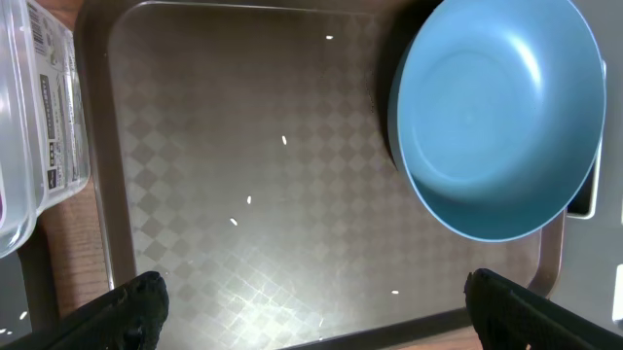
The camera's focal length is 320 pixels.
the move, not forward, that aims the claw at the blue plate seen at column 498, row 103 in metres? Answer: Approximately 0.174 metres right and 0.003 metres up.
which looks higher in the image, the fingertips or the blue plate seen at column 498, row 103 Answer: The blue plate seen at column 498, row 103 is higher in the image.
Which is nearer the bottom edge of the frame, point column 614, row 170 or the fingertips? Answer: The fingertips are closer to the bottom edge than point column 614, row 170.
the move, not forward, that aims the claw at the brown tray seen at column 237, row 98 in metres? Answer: Approximately 0.056 metres left and 0.021 metres up.
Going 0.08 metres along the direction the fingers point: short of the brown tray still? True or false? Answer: true
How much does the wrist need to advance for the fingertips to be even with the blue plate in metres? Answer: I'd say 0.224 metres.
